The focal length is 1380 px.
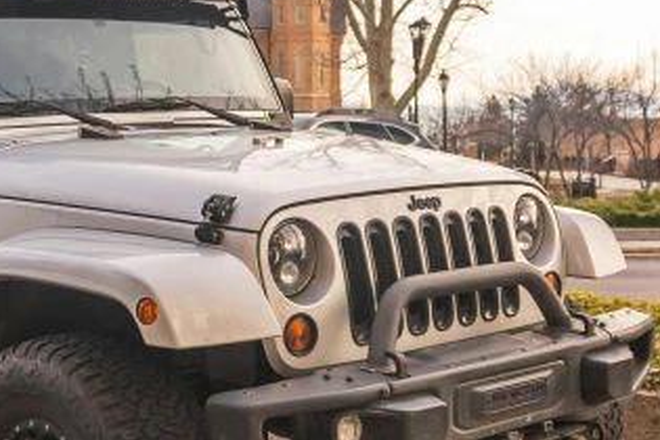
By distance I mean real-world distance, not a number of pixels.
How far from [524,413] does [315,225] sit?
0.91 meters

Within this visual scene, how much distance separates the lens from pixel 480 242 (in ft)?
15.4

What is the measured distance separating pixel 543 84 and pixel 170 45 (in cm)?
4643

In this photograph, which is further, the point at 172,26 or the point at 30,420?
the point at 172,26

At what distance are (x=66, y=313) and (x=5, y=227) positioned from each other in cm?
35

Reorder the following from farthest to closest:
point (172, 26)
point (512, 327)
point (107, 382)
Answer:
point (172, 26), point (512, 327), point (107, 382)

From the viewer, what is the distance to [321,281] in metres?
4.16

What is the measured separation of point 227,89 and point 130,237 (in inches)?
66.4

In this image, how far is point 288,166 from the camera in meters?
4.48

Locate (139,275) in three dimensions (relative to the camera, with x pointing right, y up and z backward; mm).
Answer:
(-531, -155, -3804)

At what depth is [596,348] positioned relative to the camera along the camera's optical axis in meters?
4.70

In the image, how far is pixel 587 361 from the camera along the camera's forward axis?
182 inches

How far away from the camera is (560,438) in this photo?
4712 mm

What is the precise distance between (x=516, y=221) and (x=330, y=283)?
3.62 feet

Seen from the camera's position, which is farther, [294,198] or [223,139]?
[223,139]

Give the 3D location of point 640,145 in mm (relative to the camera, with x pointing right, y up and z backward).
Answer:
(14374, 3471, -65772)

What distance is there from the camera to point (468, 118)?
61.4 m

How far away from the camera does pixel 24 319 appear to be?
459 cm

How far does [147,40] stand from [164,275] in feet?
6.51

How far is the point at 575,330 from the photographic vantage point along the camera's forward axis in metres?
4.76

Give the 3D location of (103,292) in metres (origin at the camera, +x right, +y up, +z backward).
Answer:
(-0.65, -0.21, -3.90)

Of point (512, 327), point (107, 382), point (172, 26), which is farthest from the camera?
point (172, 26)

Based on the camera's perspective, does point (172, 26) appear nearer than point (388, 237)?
No
